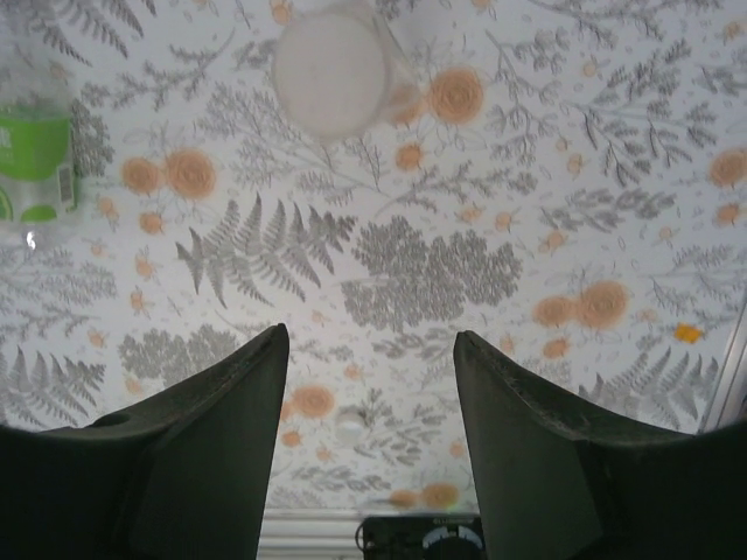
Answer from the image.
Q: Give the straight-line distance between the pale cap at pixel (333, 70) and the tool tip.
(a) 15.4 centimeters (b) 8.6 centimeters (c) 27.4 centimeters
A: b
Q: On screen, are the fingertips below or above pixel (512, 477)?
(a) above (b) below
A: a
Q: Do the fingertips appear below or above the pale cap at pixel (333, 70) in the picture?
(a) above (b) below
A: b
